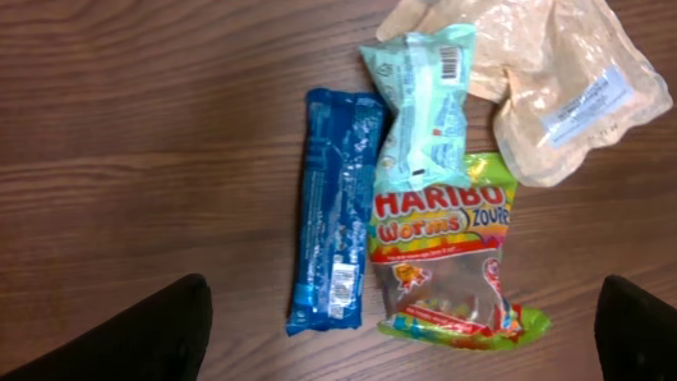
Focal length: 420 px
How close are the fingertips to the crinkly tan pouch at x=562, y=68, distance-wise? Use cm. A rough figure will do. Don't use digits. -> twenty-eight centimetres
The white label at x=607, y=93: how far in front of the fingers, along the direction the hand points? Use cm. A rough figure will do. Don't use digits. -> twenty-four centimetres
Lateral offset, tool tip to the white label at x=607, y=93? Use cm. A rough figure will do. Don't use digits. -> right by sixteen centimetres
Is the pale blue packet at x=419, y=63 positioned to the left or right of the gripper in this frame? -> right
